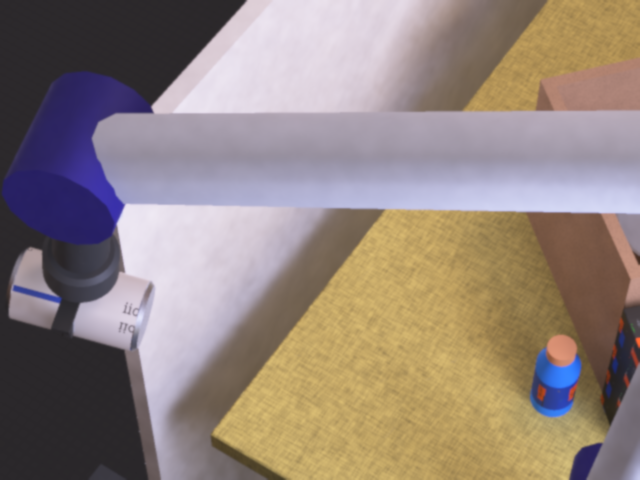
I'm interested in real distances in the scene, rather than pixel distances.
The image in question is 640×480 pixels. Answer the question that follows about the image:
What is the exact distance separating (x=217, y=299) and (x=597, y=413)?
423 mm

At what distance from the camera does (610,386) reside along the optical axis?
184.3 cm

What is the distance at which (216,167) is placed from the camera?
4.286ft

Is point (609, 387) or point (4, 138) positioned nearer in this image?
point (609, 387)

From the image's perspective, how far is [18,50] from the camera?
3039 millimetres

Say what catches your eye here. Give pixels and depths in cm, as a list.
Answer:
- can [92,318]: 156.8 cm

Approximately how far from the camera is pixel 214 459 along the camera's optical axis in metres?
2.160

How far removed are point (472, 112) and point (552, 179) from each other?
0.084 metres

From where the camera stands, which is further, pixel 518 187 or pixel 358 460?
pixel 358 460

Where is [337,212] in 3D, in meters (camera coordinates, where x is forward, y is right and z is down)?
(2.129, 0.021, -0.033)

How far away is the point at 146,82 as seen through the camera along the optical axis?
117.99 inches

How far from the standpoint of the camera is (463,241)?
2.011m

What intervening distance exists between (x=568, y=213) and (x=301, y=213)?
32.1cm

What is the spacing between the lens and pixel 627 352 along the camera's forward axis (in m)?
1.758

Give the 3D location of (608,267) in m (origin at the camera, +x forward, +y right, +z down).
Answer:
(1.778, 0.288, 0.027)

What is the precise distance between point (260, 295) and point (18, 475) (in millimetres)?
717

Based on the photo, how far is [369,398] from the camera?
6.220ft
